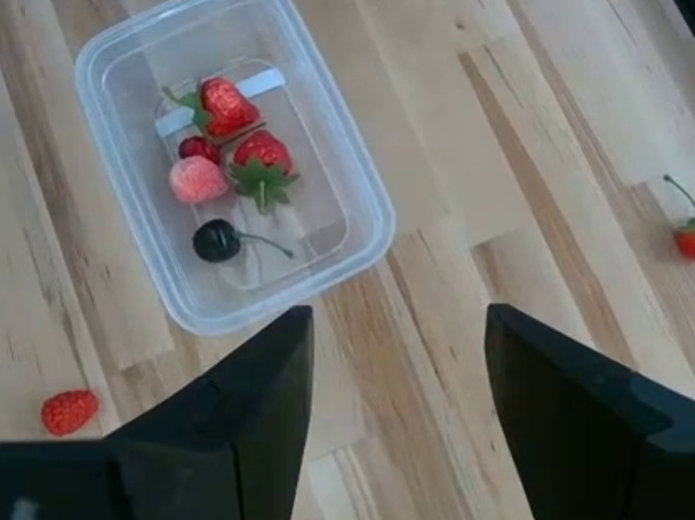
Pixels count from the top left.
Query: For the strawberry at <69, 408> to be kept by the crop, which half of the frame should be trimmed off, left or right?
[A] right
[B] left
Result: A
Query: Someone behind the camera is looking at the strawberry at <69, 408>. Which way should they turn their head to see the red berry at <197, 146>, left or right?
[A] right
[B] left
Result: A
Query: Measuring the gap starting at the red berry and ending at the gripper, which direction would the ruler point, from the camera's view, right or left?
[A] left
[B] right
Result: B
